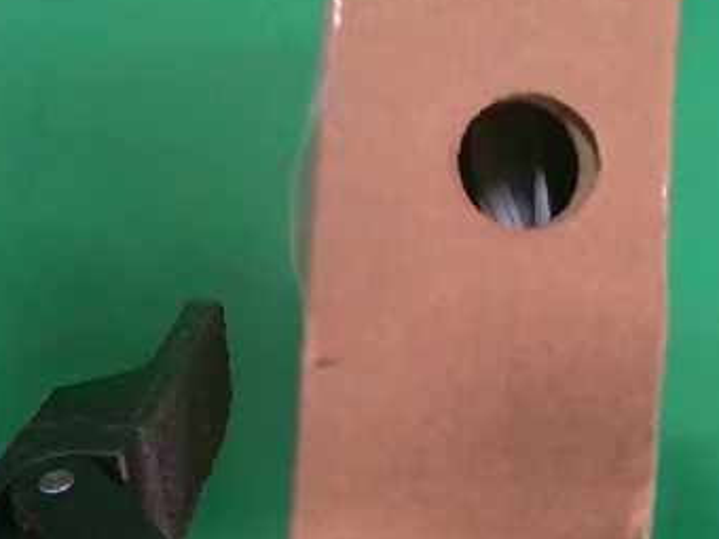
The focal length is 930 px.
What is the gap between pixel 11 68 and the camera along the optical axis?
0.41 meters

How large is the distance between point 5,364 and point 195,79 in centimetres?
14.2

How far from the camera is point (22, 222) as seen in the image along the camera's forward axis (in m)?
0.40

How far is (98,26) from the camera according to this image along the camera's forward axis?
0.40m

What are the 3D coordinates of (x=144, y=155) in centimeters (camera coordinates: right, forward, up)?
(-8.7, 39.7, 4.7)

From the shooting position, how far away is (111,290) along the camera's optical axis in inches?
15.58

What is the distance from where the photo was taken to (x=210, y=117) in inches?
15.49

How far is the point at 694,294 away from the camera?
1.189 ft

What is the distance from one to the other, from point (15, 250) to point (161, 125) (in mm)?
80

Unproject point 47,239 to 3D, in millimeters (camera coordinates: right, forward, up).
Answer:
(-128, 401, 12)

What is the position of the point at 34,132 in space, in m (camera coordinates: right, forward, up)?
(-0.134, 0.404, 0.057)

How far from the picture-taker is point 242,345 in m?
0.38

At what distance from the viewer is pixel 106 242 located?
1.303ft

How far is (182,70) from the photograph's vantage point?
1.300 feet
